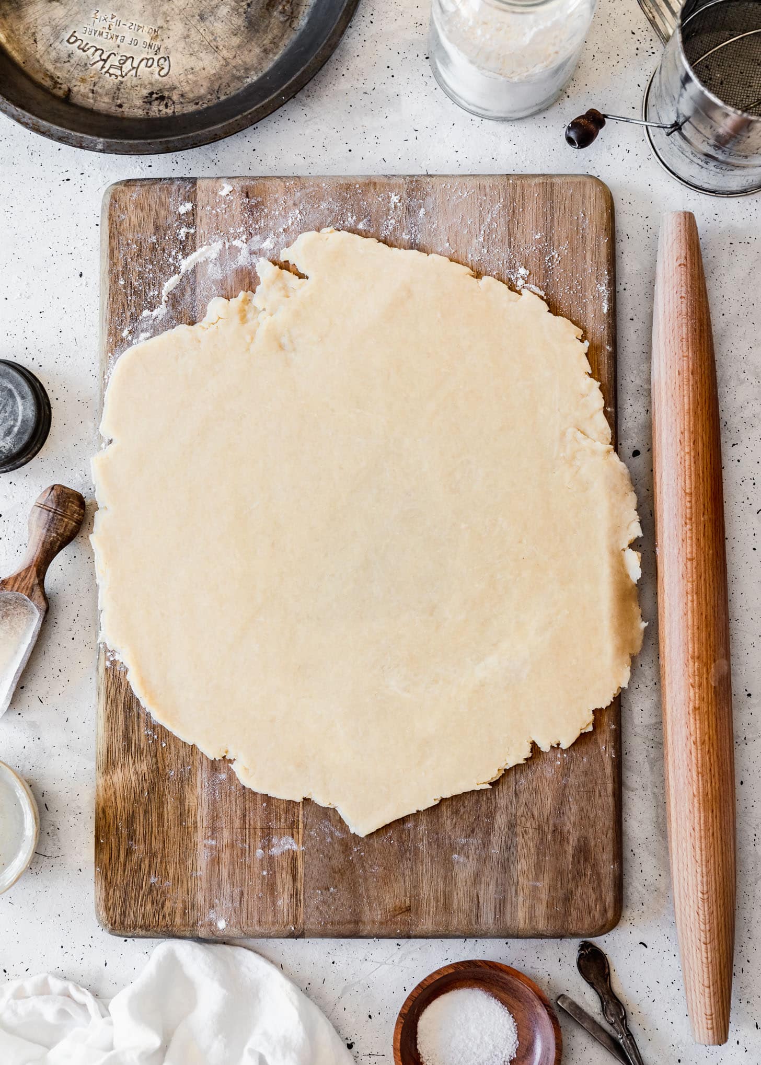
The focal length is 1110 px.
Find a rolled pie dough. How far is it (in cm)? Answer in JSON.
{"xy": [366, 529], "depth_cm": 64.8}
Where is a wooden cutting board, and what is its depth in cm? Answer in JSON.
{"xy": [309, 847], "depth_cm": 65.8}
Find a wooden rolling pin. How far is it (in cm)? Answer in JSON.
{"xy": [691, 626], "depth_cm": 62.1}
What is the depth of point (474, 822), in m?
0.656
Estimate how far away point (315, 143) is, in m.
0.682
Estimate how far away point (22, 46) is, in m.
0.673
